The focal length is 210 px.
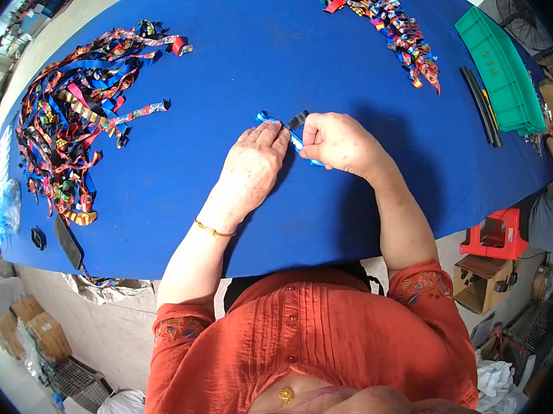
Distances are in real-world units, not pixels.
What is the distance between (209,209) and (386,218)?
0.837 ft

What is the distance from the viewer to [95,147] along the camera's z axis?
1.159 feet

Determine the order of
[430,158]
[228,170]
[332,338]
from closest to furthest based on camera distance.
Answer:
[332,338] < [228,170] < [430,158]

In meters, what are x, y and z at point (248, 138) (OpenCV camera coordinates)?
(-0.040, -0.098, 0.293)

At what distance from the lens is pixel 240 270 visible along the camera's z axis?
14.29 inches

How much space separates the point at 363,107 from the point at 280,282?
37.9 centimetres

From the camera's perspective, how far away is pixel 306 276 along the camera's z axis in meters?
0.43

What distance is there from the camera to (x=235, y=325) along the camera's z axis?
0.24 metres

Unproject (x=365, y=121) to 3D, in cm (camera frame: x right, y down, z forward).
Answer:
(16.2, -15.3, 33.9)

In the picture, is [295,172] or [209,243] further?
[295,172]

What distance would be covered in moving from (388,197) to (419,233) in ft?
0.28

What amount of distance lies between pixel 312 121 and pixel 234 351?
0.32 m

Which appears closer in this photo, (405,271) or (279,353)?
(279,353)

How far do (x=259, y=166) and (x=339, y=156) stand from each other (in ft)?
0.34

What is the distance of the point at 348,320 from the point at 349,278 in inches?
9.06

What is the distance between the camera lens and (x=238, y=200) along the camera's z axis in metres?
0.27

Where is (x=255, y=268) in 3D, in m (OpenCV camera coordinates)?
(-0.037, 0.109, 0.363)

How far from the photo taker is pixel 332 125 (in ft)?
0.84

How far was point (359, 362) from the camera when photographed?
0.17 meters

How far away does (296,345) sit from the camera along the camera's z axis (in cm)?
22.0

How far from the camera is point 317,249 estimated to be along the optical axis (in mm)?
355

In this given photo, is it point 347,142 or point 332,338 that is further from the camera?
point 347,142

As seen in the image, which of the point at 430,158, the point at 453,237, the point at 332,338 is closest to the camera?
the point at 332,338
